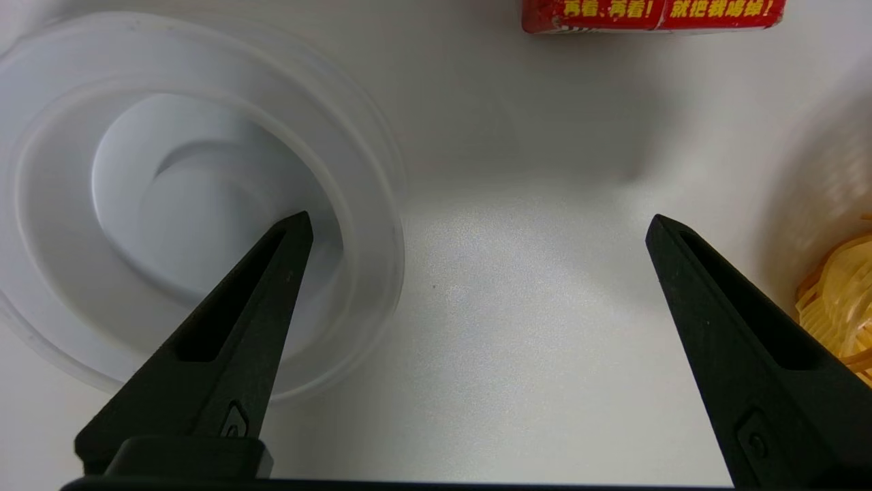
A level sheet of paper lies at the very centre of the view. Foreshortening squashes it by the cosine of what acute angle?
26°
